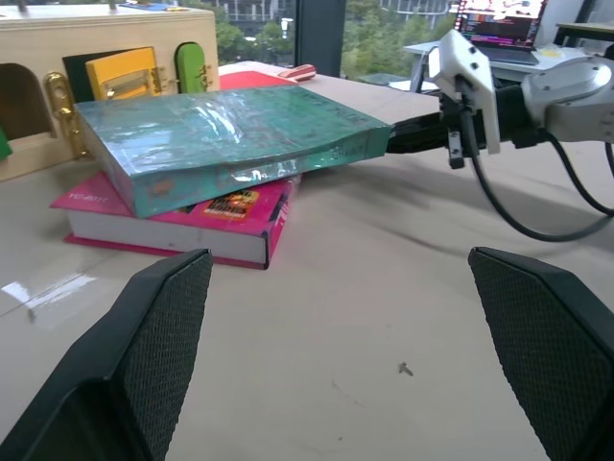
Input: From the camera's viewpoint, is pixel [108, 265] closer in than pixel [436, 338]? Answer yes or no.
Output: no
Input: From the camera's viewpoint, is pixel [33, 346] closer in than pixel [12, 213]? Answer yes or no.
Output: yes
Input: From the camera's viewpoint, is pixel [295, 332] closer in than pixel [76, 45]? Answer yes or no.
Output: yes
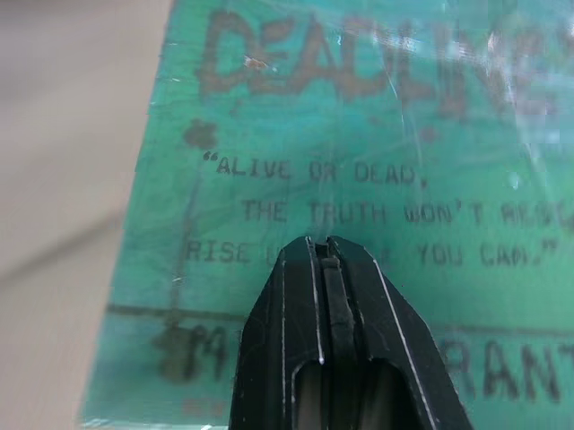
Input: From the camera's viewpoint, is pixel [293, 202] closer in than pixel [205, 367]? Answer yes or no.
Output: no
Input: From the camera's viewpoint, is pixel [150, 397] closer in than pixel [446, 135]? Answer yes or no.
Output: yes
